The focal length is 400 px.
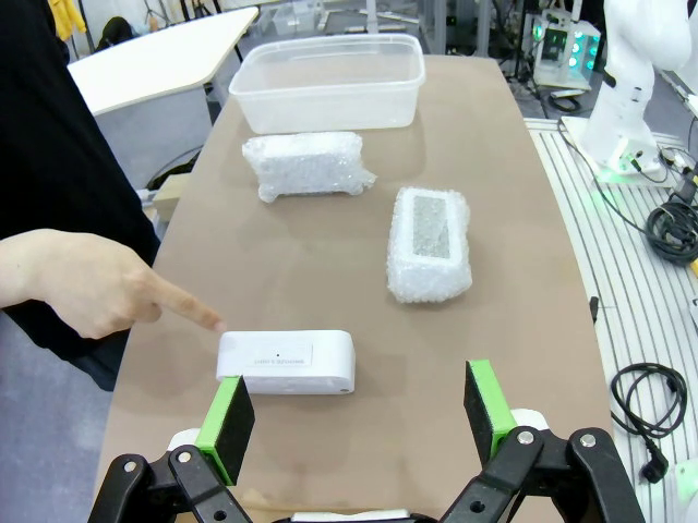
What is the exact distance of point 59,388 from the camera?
137.4 centimetres

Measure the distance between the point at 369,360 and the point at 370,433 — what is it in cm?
8.3

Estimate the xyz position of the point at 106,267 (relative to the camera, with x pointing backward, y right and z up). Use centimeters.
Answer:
(-29.2, -21.0, 0.1)

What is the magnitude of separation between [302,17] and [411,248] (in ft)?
11.915

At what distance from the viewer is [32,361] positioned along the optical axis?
1.455m

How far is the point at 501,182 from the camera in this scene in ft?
1.884

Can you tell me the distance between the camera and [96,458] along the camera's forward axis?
3.960 feet

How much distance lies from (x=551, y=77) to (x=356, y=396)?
2.706m

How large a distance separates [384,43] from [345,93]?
199mm

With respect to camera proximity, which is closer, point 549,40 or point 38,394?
point 38,394

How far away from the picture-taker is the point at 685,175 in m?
0.716

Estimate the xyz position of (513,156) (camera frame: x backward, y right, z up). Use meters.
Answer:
(-0.607, 0.265, 0.186)

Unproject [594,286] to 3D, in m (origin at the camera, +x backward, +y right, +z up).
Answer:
(-0.605, 0.421, -0.031)

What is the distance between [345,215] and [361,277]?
0.354 ft

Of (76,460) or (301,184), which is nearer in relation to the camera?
(301,184)

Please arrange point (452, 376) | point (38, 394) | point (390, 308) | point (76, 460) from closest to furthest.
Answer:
point (452, 376), point (390, 308), point (76, 460), point (38, 394)

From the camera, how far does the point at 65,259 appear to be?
0.925 feet

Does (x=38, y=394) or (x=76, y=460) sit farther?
(x=38, y=394)

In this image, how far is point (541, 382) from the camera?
0.397 metres

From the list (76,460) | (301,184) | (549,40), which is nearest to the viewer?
(301,184)

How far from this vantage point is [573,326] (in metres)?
0.431

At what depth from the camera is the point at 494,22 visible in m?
2.206

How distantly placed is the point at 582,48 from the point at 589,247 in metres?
2.386
